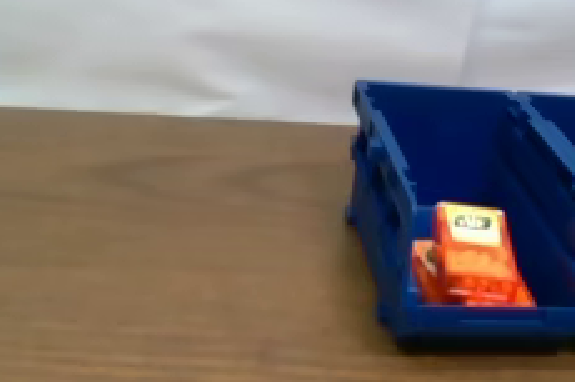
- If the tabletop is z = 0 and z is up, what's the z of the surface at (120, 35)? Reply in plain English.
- Its height is 59 mm.
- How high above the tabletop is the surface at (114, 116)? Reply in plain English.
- Its height is 0 mm.
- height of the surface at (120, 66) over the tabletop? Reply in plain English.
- It's 35 mm up.
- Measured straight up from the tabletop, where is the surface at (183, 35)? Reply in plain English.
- It's 62 mm up.
